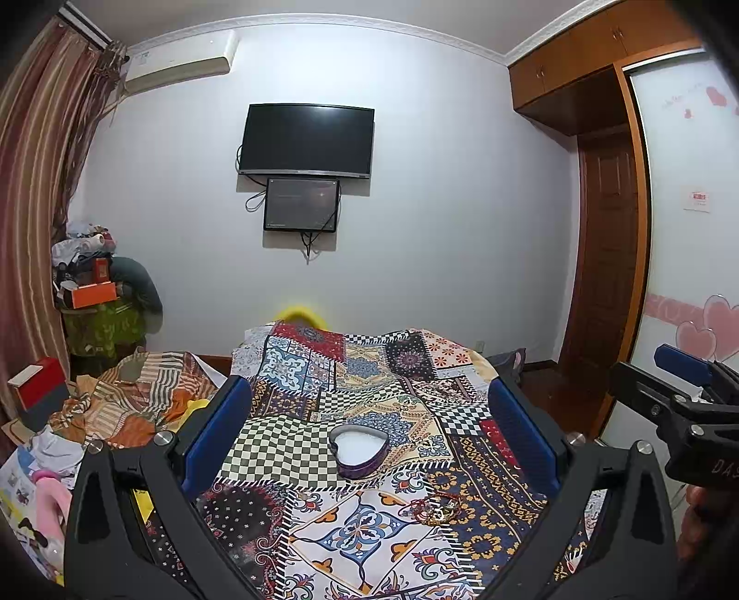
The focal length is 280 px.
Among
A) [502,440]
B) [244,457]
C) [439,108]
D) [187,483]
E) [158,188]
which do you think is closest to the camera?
[187,483]

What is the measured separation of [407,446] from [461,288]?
57.77 inches

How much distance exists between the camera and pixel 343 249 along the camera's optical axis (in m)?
1.58

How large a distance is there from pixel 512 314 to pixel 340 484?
1.88 metres

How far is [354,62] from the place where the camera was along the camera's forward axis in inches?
52.28

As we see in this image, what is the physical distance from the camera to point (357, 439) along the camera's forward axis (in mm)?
440

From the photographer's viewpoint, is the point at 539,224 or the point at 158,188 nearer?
the point at 158,188

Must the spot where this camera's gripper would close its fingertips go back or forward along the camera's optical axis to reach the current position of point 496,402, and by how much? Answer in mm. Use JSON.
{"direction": "back", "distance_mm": 30}

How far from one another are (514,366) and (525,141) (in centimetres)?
161.6

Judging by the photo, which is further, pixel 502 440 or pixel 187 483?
pixel 502 440

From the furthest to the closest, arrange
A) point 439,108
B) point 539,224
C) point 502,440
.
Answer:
point 539,224 → point 439,108 → point 502,440

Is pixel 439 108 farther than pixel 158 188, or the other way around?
pixel 439 108

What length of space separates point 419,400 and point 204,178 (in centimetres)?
158.8

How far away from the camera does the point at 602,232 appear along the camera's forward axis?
1.53 m

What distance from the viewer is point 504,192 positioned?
5.517 ft

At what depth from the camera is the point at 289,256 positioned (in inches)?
60.27

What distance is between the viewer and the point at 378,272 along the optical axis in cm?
164.1

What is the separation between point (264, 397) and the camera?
1.928 ft

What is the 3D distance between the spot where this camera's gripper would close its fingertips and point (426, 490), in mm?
298

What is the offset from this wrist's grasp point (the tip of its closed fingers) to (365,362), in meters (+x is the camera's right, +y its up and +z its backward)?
(-0.015, -0.177, -0.783)

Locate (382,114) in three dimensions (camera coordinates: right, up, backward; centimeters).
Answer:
(7.5, 109.5, -144.4)

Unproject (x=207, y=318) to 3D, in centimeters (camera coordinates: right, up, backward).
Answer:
(-97.3, -12.8, -150.0)

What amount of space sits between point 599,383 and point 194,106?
10.898 feet

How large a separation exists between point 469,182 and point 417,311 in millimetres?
896

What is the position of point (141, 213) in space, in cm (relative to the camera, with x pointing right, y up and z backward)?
(-141.4, 52.2, -127.5)

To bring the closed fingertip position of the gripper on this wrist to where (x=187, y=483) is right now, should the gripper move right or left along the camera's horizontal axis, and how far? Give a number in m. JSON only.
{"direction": "left", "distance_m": 0.053}

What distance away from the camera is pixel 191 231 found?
1.38 m
